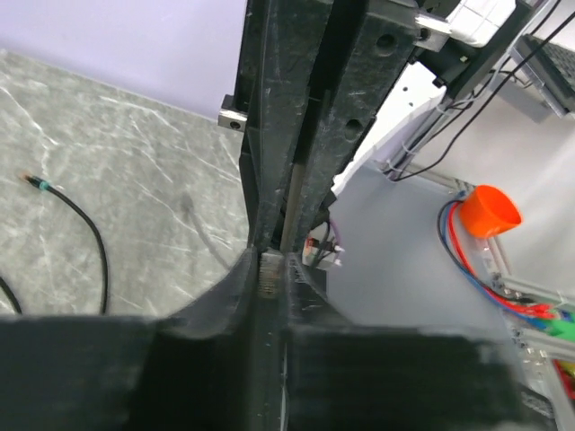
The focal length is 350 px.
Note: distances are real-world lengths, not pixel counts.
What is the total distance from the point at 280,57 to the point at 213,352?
0.108 meters

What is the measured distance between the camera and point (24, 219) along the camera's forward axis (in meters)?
0.448

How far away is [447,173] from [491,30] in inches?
24.44

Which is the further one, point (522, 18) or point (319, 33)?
point (522, 18)

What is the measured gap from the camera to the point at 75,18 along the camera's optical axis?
611 millimetres

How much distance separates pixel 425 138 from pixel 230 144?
0.396 meters

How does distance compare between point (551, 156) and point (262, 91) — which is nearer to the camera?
point (262, 91)

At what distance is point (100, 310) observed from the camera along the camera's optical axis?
41.6 cm

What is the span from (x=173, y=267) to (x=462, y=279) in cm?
54.1

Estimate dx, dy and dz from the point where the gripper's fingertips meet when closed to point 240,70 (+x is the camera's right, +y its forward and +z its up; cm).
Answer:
(-1.6, 2.0, 8.9)

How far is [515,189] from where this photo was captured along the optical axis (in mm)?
962

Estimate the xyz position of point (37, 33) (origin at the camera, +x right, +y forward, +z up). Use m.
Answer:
(-0.453, 0.634, 0.335)

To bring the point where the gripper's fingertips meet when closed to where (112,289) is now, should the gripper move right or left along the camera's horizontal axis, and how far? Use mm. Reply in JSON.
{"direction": "left", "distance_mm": 211}

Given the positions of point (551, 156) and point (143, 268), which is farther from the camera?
point (551, 156)

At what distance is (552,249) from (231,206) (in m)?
1.113

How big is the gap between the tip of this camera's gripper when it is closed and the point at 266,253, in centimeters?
0.6

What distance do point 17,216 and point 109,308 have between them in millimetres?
174

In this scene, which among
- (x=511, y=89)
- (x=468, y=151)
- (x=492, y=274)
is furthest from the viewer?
(x=468, y=151)

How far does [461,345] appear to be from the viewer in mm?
33

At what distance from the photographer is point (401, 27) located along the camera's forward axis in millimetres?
120

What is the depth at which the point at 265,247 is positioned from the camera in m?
0.155

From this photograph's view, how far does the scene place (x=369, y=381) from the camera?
0.031 m

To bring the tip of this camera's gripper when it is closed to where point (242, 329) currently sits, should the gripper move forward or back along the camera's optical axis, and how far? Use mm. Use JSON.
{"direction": "back", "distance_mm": 56}

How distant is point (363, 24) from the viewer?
12.1 cm

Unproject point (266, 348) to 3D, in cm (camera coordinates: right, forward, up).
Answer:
(-2.6, 45.7, -17.1)

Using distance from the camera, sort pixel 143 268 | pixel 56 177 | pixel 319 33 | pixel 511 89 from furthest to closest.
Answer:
1. pixel 511 89
2. pixel 56 177
3. pixel 143 268
4. pixel 319 33

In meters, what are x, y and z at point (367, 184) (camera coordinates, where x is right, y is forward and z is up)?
(0.176, 0.758, 0.072)
